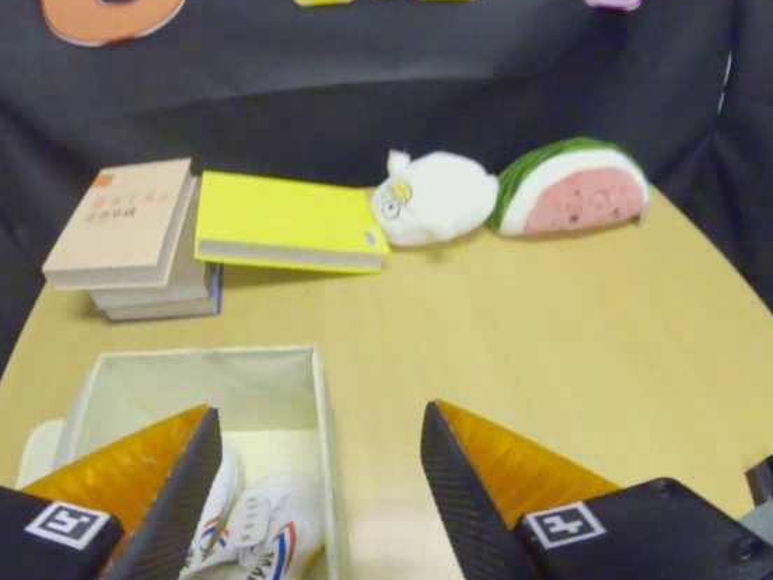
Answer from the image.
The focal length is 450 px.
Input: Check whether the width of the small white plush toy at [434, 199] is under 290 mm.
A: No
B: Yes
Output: B: Yes
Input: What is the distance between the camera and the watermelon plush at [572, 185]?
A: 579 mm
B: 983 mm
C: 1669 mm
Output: A: 579 mm
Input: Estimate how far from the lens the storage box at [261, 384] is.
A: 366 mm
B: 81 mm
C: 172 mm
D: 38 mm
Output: A: 366 mm
